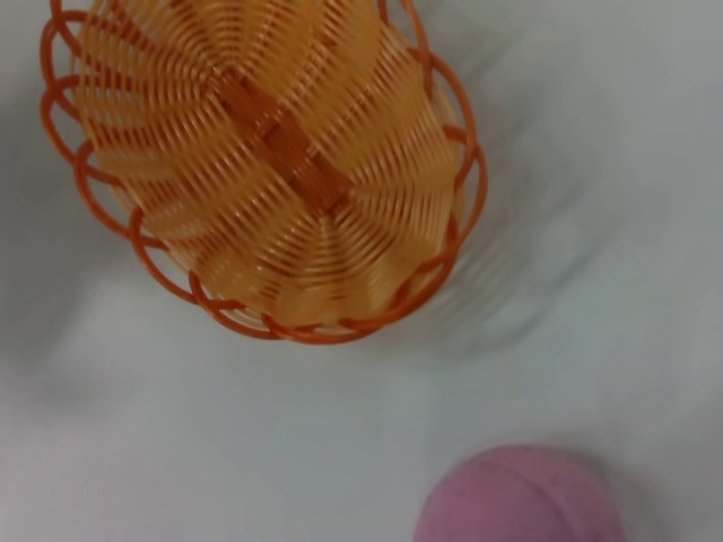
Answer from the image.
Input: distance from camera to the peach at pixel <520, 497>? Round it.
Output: Its depth is about 0.19 m.
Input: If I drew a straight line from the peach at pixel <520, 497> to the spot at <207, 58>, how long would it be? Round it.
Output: About 0.19 m.
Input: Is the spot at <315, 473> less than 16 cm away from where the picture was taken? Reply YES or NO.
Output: NO.
